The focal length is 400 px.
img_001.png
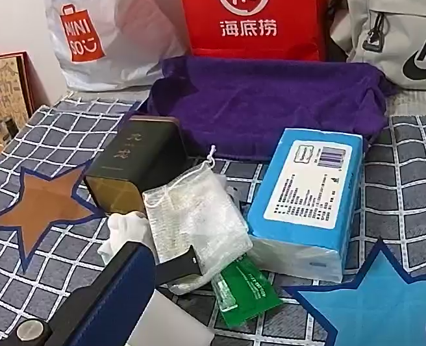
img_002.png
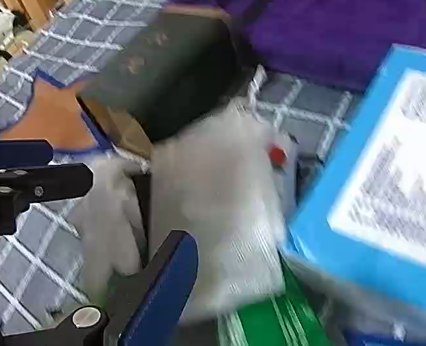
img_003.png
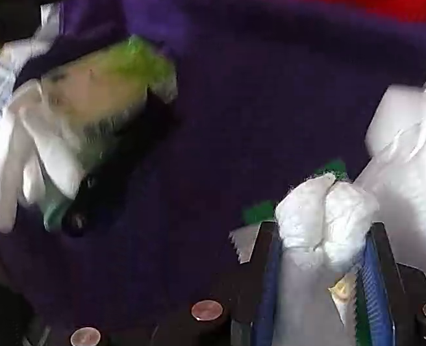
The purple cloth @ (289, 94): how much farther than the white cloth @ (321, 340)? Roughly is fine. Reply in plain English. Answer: Behind the white cloth @ (321, 340), at a greater camera distance, sits the purple cloth @ (289, 94), by 12 centimetres.
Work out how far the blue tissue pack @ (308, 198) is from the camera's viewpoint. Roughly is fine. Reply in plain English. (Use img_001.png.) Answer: The camera sees the blue tissue pack @ (308, 198) at a depth of 36 centimetres.
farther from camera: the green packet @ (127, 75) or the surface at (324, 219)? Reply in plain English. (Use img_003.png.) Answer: When the green packet @ (127, 75) and the surface at (324, 219) are compared by camera distance, the farther is the green packet @ (127, 75).
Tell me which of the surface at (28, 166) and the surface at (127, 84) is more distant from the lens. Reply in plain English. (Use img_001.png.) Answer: Of the surface at (28, 166) and the surface at (127, 84), the one sitting further away is the surface at (127, 84).
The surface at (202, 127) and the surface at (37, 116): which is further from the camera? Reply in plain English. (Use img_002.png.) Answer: Of the surface at (202, 127) and the surface at (37, 116), the one farther from the camera is the surface at (37, 116).
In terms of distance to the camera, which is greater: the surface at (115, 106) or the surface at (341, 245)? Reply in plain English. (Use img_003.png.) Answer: Of the surface at (115, 106) and the surface at (341, 245), the one farther from the camera is the surface at (115, 106).
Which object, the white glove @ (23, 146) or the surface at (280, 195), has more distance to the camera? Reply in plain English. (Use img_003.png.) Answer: Comparing the white glove @ (23, 146) with the surface at (280, 195), the object at greater depth is the white glove @ (23, 146).
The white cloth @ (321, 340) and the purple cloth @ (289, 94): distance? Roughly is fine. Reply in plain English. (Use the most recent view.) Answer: Going straight from the white cloth @ (321, 340) to the purple cloth @ (289, 94) covers 15 centimetres.
